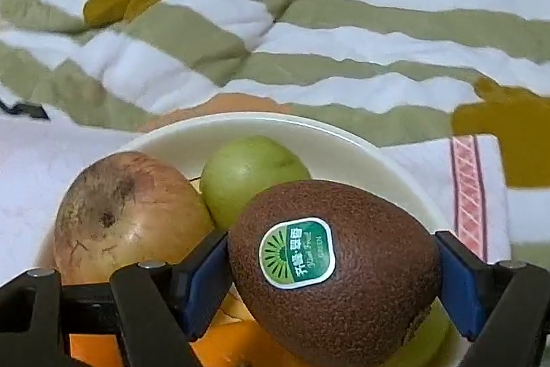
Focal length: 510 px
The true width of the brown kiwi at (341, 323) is 5.2 cm.
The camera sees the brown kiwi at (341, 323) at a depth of 11.0 cm.
